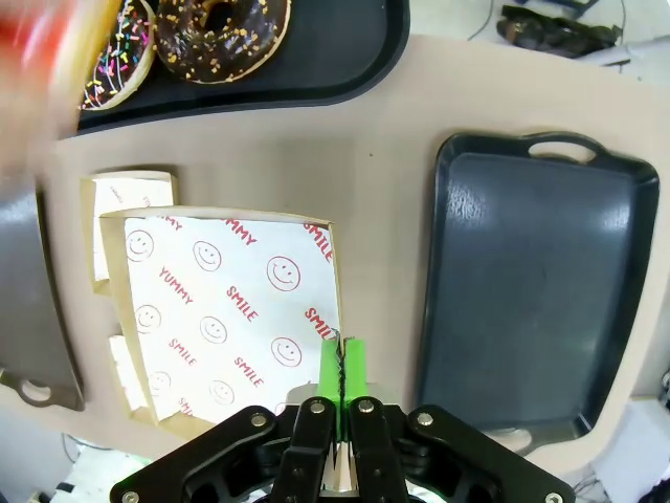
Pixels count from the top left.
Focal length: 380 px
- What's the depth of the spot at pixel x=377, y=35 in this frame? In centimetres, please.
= 32.6
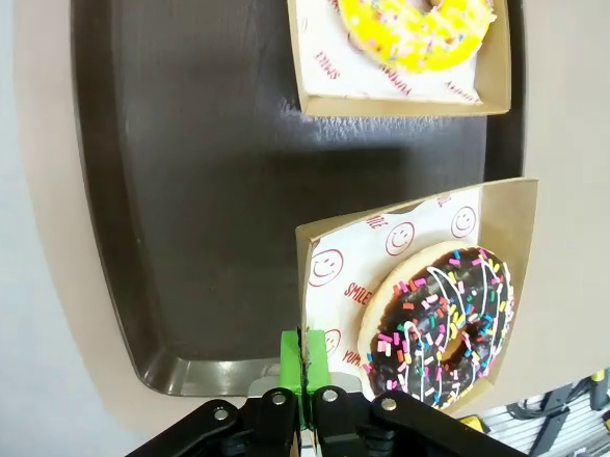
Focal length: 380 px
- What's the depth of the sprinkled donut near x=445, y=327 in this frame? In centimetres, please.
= 15.3
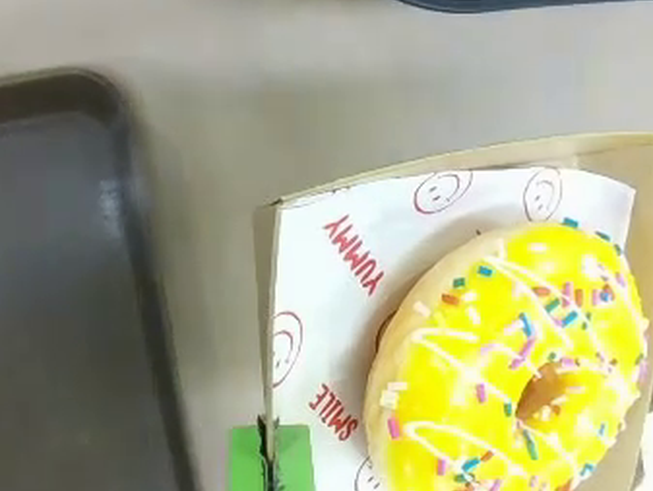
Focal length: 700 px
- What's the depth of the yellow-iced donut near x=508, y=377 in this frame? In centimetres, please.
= 16.2
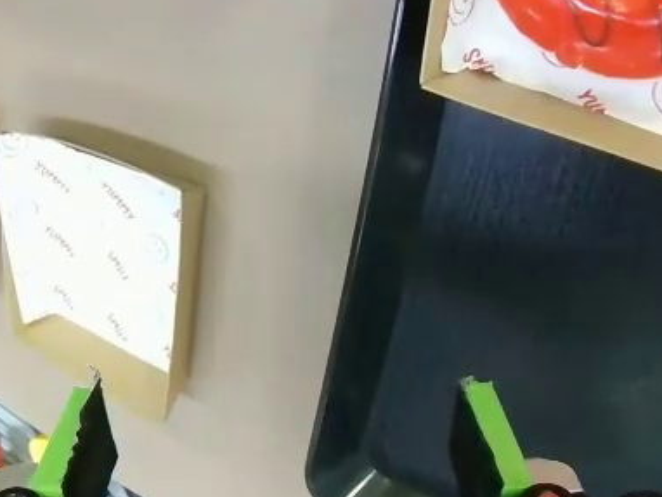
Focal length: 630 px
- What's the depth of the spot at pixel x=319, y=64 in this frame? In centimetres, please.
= 26.0
